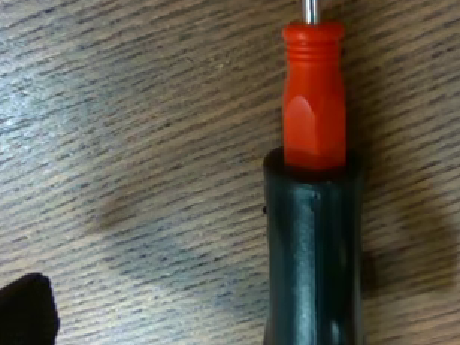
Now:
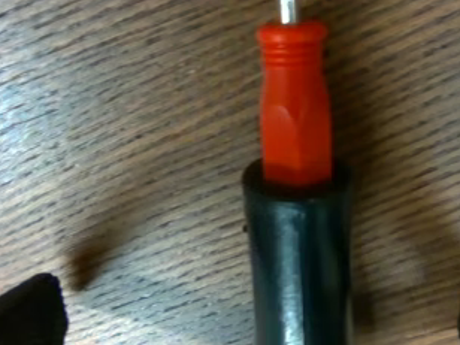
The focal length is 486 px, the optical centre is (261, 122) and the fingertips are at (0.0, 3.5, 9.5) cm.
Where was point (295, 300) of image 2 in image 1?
[309, 275]
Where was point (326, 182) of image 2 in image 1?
[341, 169]
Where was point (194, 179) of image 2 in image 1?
[218, 166]
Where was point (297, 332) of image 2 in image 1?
[310, 304]
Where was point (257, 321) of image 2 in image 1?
[272, 296]
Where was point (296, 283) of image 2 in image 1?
[310, 258]
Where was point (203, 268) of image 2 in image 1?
[221, 249]
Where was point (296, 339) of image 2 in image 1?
[308, 311]
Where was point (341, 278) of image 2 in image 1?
[349, 260]
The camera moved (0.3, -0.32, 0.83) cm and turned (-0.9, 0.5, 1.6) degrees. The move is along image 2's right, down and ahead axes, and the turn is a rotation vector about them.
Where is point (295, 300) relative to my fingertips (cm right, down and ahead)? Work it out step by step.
Match in image 1: (309, 275)
Lens distortion: small
With the camera's turn undone = (309, 275) rotated by (0.9, -0.5, -1.6) degrees = (309, 265)
Parallax in y = 265 - 300 = -35 px
Pixels from centre = 265 - 122 = 143 px
Depth = (focal length × move down - pixels from centre × move ahead) / parallax = (486 × (-0.32) - 143 × 0.83) / (-35) = (-155.52 - 118.69) / (-35) = -274.21 / (-35) = 7.8 cm
Right of the camera = (x - centre x) × depth / focal length = (295 - 261) × 7.8 / 486 = 0.5 cm
Down from the camera = (y - centre y) × depth / focal length = (300 - 122) × 7.8 / 486 = 2.9 cm
Offset = (right, down, depth) - fingertips = (0.5, 2.9, 7.8) - (0.0, 3.5, 9.5) = (0.5, -0.6, -1.7) cm
Between the fingers? maybe
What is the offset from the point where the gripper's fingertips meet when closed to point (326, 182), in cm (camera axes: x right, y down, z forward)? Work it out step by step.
Match in image 1: (341, 169)
Lens distortion: small
With the camera's turn undone = (341, 169) rotated by (0.9, -0.5, -1.6) degrees = (338, 159)
Parallax in y = 159 - 182 = -23 px
Pixels from centre = 159 - 122 = 37 px
Depth = (focal length × move down - pixels from centre × move ahead) / parallax = (486 × (-0.32) - 37 × 0.83) / (-23) = (-155.52 - 30.71) / (-23) = -186.23 / (-23) = 8.1 cm
Right of the camera = (x - centre x) × depth / focal length = (326 - 261) × 8.1 / 486 = 1.1 cm
Down from the camera = (y - centre y) × depth / focal length = (182 - 122) × 8.1 / 486 = 1.0 cm
Offset = (right, down, depth) - fingertips = (1.1, 1.0, 8.1) - (0.0, 3.5, 9.5) = (1.1, -2.5, -1.4) cm
Between the fingers? no
